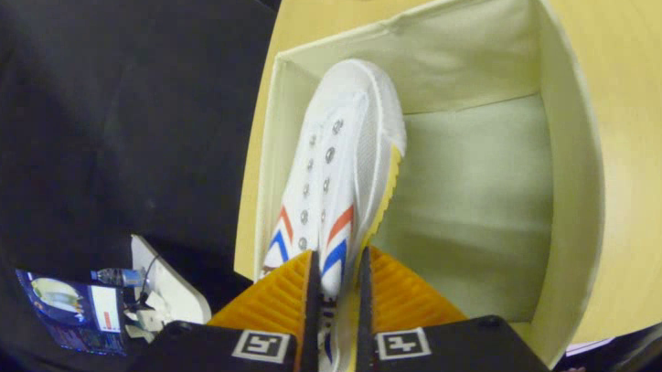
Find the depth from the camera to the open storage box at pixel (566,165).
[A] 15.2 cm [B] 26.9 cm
A
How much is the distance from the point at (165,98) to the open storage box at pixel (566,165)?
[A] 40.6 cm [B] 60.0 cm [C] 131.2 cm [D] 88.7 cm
D
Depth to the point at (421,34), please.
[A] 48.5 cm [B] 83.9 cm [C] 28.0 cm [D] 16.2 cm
D
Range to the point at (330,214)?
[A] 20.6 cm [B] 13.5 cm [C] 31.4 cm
B
